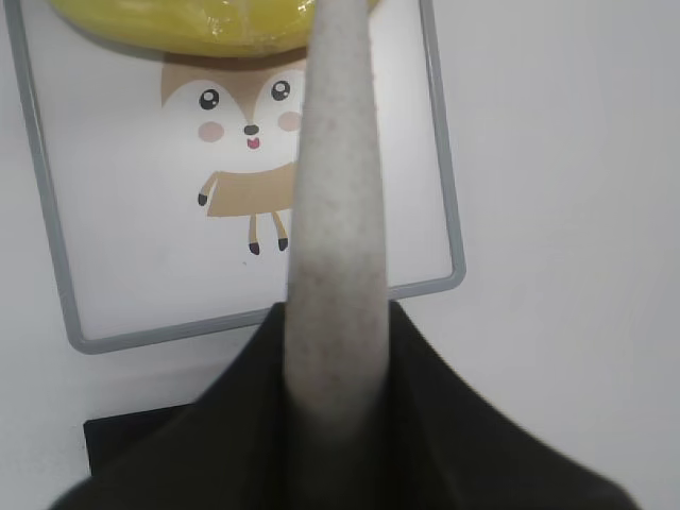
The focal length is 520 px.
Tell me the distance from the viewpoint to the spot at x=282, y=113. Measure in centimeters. 28.6
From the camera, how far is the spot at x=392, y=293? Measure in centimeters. 29.8
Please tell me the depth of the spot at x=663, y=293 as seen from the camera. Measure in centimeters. 32.2
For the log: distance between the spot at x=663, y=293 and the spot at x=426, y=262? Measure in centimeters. 15.1
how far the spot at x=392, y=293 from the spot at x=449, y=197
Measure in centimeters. 6.4
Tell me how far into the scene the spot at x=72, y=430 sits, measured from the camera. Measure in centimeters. 29.3
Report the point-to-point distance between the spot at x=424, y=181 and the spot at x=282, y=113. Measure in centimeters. 8.8
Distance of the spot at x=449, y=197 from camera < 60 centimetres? yes
